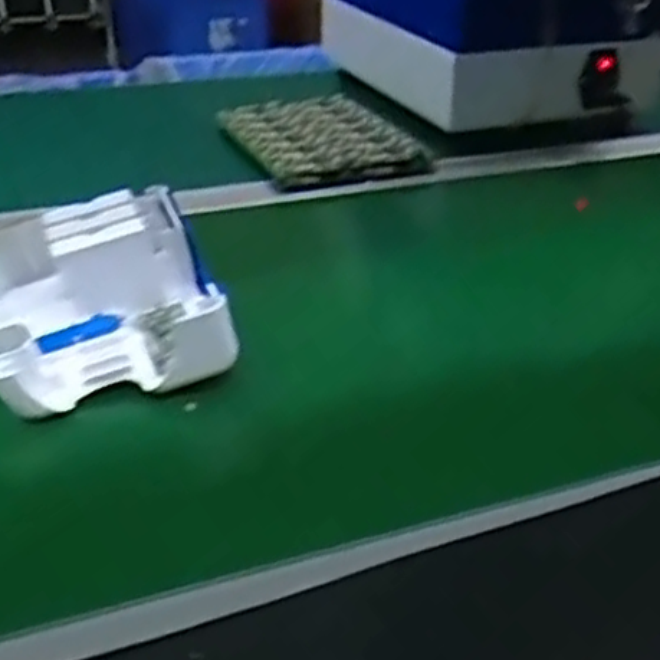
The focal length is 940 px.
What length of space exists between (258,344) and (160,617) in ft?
2.497

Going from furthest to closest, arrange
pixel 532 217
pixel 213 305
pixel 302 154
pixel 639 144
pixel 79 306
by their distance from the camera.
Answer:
pixel 532 217 → pixel 639 144 → pixel 302 154 → pixel 79 306 → pixel 213 305

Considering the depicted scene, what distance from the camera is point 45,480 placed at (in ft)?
1.817

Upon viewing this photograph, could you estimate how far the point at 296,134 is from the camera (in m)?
0.871

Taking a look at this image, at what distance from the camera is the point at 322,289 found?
113.2 cm

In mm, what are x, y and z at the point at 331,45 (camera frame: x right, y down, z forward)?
(2, -322, 1072)

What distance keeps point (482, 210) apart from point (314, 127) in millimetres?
252

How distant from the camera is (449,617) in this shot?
0.627 m

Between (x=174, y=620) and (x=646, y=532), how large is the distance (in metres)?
0.322

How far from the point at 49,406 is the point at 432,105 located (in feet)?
1.706

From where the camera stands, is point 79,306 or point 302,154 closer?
point 79,306

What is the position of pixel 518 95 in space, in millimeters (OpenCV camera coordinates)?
(175, -217, 872)

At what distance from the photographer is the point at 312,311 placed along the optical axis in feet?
3.748

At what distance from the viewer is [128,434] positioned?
0.552m

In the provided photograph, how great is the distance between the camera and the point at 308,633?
625mm

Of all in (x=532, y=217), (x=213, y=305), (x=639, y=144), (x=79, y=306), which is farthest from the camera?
(x=532, y=217)

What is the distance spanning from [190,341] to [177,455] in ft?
0.238

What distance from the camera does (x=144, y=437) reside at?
555mm

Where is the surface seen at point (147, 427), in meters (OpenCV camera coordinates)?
(-0.108, 0.058, 0.554)

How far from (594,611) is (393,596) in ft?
0.437

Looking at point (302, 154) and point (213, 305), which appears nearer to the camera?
point (213, 305)

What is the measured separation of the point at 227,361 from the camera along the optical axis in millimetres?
546

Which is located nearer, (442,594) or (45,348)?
(45,348)
